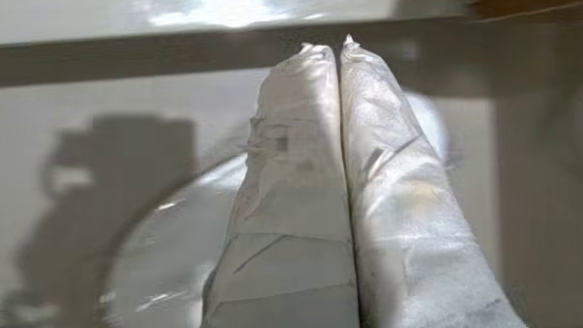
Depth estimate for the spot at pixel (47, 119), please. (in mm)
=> 440 millimetres
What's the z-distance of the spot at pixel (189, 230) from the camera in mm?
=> 418 millimetres
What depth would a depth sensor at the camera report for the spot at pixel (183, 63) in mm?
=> 455 millimetres
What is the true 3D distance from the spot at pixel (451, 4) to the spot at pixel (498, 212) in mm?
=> 267 millimetres
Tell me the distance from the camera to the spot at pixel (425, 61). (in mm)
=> 484 millimetres
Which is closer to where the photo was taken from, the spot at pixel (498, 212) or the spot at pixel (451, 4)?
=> the spot at pixel (451, 4)
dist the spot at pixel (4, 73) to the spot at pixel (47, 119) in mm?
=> 44 millimetres
